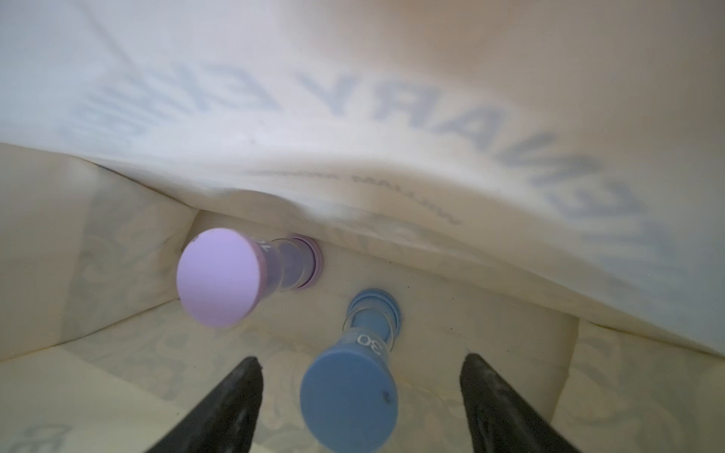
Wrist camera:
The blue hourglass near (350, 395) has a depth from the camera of 10.9 centimetres.
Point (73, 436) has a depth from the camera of 9.7 centimetres.
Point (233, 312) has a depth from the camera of 11.9 centimetres.
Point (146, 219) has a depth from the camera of 17.6 centimetres.
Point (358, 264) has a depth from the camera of 20.6 centimetres.
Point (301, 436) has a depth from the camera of 13.8 centimetres.
